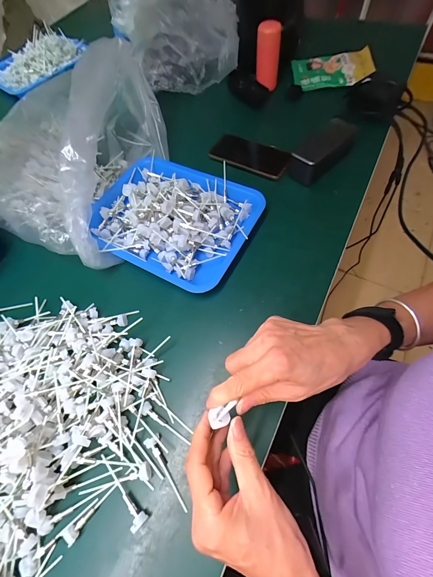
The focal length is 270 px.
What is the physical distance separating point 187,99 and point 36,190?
1.536 ft

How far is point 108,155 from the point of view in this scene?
583 millimetres

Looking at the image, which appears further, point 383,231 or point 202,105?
point 383,231

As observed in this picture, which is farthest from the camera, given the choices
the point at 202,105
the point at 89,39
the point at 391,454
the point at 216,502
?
the point at 89,39

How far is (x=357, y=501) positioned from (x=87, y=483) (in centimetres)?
31.5

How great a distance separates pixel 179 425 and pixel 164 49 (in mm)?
823

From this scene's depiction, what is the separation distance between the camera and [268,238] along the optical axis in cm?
47.0

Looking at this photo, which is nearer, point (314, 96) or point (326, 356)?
point (326, 356)

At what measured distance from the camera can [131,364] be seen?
1.188 ft

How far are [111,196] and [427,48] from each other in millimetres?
2515

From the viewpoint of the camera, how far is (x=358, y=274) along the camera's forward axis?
1.261 m

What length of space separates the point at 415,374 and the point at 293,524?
171mm

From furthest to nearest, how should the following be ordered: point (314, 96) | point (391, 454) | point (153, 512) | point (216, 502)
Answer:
1. point (314, 96)
2. point (153, 512)
3. point (391, 454)
4. point (216, 502)

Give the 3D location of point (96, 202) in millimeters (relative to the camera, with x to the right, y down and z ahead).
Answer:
(-228, -163, 509)

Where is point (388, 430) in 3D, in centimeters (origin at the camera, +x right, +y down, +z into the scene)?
(16.0, 13.2, 24.9)

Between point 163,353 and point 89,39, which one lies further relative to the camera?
point 89,39

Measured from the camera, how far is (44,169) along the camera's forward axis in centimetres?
49.0

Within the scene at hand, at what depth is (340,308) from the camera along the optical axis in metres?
1.259

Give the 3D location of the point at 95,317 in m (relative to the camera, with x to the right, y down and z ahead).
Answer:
(-0.188, 0.044, 0.414)

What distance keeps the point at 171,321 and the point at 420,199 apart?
1.787m

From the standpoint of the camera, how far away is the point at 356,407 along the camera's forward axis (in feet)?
1.257

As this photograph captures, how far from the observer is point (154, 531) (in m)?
0.293

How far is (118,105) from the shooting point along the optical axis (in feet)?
1.786
